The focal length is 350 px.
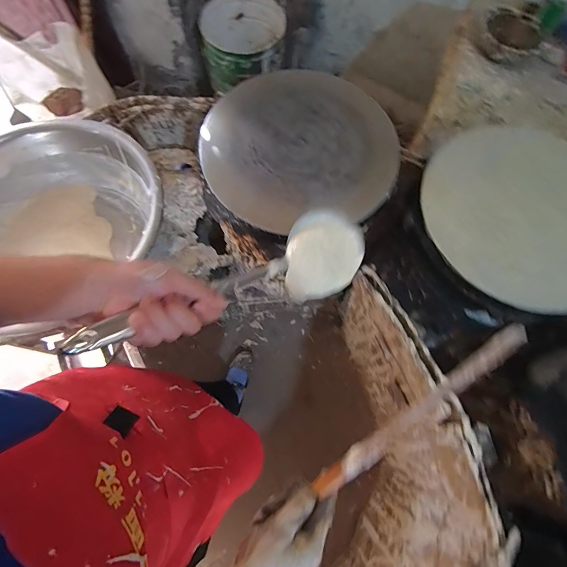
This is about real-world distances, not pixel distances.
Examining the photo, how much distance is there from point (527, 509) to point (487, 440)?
24.6 centimetres

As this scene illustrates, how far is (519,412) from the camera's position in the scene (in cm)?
70.0

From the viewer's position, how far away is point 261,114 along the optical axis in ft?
2.291

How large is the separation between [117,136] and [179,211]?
0.220 metres

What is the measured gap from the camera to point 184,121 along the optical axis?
1.007 metres

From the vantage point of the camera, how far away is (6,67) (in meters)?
1.022

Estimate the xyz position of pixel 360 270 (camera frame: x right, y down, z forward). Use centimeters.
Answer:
(15.8, -2.6, 70.8)

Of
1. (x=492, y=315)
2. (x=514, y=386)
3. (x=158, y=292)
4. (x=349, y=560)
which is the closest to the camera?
(x=158, y=292)

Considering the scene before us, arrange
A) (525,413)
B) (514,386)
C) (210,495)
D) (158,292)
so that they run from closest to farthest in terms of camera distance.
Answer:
(158,292) < (210,495) < (525,413) < (514,386)

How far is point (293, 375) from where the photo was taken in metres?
1.398

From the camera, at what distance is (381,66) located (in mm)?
1554

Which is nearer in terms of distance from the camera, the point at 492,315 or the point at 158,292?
the point at 158,292

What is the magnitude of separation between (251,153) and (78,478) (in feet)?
1.879

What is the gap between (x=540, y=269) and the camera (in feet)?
1.986

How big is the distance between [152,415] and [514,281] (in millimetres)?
628

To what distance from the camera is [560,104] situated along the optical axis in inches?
30.41

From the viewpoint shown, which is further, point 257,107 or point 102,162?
point 102,162

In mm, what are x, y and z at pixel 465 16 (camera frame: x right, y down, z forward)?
(509, -746, 965)

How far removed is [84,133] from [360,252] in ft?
2.493

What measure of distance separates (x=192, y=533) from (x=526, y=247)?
70.6 centimetres

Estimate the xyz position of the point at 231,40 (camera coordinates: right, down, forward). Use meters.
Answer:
(-0.211, -0.992, 1.406)

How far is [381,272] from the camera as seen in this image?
91.2cm

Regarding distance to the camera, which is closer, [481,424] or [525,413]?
[525,413]
